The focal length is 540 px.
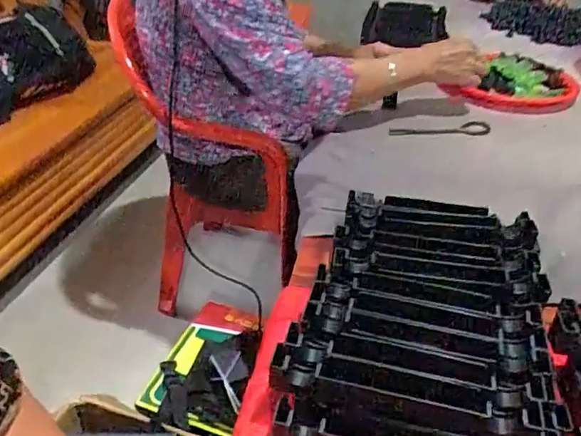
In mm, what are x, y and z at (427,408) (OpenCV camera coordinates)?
(100, 139, 393)

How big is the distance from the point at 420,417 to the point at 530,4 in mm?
1539

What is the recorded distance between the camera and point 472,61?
902 mm

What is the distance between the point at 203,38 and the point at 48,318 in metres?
0.84

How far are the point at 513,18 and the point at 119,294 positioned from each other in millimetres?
1380

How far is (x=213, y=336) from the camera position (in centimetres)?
109.6

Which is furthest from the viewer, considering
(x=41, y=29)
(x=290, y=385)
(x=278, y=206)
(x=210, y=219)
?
(x=41, y=29)

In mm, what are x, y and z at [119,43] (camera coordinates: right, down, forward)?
(-300, -307, 950)

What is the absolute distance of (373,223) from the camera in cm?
56.4

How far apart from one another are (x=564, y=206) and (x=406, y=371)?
0.44m

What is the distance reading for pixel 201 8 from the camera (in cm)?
85.1

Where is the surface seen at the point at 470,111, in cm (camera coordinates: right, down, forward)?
(34.4, -20.3, 103.0)

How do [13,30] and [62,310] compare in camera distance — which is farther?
[13,30]

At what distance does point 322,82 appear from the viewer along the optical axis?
2.666 feet

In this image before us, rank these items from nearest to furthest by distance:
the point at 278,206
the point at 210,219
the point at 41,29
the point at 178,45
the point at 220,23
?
the point at 220,23, the point at 178,45, the point at 278,206, the point at 210,219, the point at 41,29

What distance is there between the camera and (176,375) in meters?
0.99

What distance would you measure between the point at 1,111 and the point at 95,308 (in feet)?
1.83

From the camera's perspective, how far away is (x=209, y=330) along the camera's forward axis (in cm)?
109.7

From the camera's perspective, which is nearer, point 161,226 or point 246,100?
point 246,100

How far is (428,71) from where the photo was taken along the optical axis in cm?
89.2

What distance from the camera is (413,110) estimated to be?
3.226 feet

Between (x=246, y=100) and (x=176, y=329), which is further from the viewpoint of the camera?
(x=176, y=329)

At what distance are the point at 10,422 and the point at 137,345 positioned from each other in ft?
3.26
